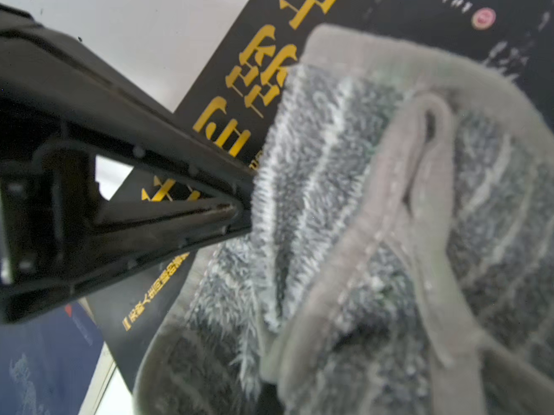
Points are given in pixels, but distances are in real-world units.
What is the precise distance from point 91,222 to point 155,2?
0.15 meters

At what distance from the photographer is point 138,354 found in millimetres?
147

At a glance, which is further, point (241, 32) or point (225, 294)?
point (241, 32)

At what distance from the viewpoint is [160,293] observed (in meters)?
0.14

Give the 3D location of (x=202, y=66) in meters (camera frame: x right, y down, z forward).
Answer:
(-0.040, -0.071, 0.152)

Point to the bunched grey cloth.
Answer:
(460, 224)

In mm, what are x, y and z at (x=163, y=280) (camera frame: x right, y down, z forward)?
(-56, 33, 145)

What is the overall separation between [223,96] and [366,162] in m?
0.10

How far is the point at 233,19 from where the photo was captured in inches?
5.65

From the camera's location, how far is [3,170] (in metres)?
0.07

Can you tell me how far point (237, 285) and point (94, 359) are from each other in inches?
4.26

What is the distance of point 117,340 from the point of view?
15.5 centimetres

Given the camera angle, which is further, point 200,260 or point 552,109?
point 200,260

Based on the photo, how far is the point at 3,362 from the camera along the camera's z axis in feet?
0.69

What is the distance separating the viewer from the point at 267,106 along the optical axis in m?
0.13

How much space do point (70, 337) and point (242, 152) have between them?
0.15 meters

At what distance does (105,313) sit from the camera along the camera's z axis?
0.16 meters

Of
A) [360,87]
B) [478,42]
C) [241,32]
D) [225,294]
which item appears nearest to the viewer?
[360,87]
